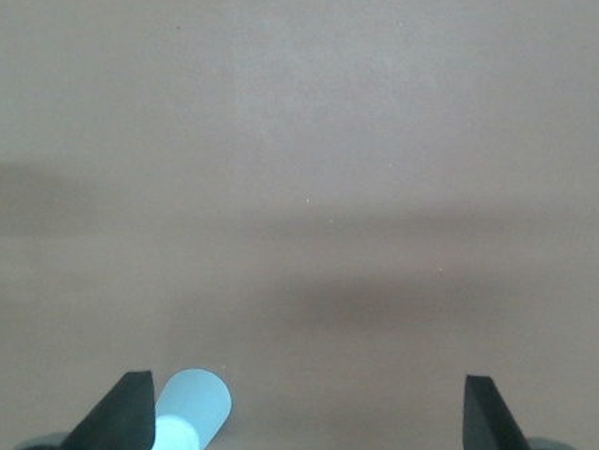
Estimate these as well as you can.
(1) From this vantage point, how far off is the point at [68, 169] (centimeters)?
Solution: approximately 56.7 cm
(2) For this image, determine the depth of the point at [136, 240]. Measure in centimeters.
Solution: approximately 57.3 cm
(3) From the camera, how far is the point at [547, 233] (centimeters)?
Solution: approximately 52.1 cm
